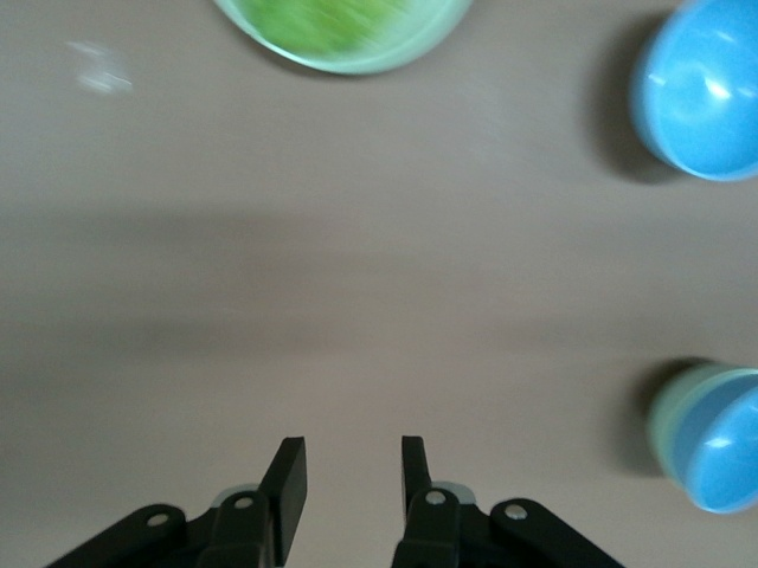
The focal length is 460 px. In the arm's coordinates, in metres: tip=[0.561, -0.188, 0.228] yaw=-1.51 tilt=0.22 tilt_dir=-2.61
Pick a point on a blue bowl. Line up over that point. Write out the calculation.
Blue bowl: at (693, 101)
Where the gripper would land: (342, 286)
Offset right in the image ≈ 0.284 m
Offset up in the image ≈ 0.144 m
Image right, in the arm's axes = (cos(yaw), sin(yaw)) = (cos(-1.51), sin(-1.51)) = (0.061, -0.998)
Image up, in the arm's axes = (-sin(yaw), cos(yaw)) = (0.998, 0.061)
Move = offset right × image right + offset up × image up = 0.284 × (0.061, -0.998) + 0.144 × (0.998, 0.061) = (0.161, -0.275) m
Target = tip + move = (0.561, -0.188) + (0.161, -0.275) = (0.722, -0.463) m
Length of the move = √(0.161² + (-0.275)²) = 0.319 m
Lined up already (within 0.02 m)? 0.319 ≥ 0.02, so no
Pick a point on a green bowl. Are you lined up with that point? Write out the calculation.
Green bowl: at (415, 30)
Where the gripper would land: (342, 286)
Offset right in the image ≈ 0.059 m
Offset up in the image ≈ 0.191 m
Image right, in the arm's axes = (cos(yaw), sin(yaw)) = (cos(-1.51), sin(-1.51)) = (0.061, -0.998)
Image up, in the arm's axes = (-sin(yaw), cos(yaw)) = (0.998, 0.061)
Move = offset right × image right + offset up × image up = 0.059 × (0.061, -0.998) + 0.191 × (0.998, 0.061) = (0.194, -0.047) m
Target = tip + move = (0.561, -0.188) + (0.194, -0.047) = (0.755, -0.235) m
Length of the move = √(0.194² + (-0.047)²) = 0.200 m
Lined up (within 0.02 m)? 0.200 ≥ 0.02, so no
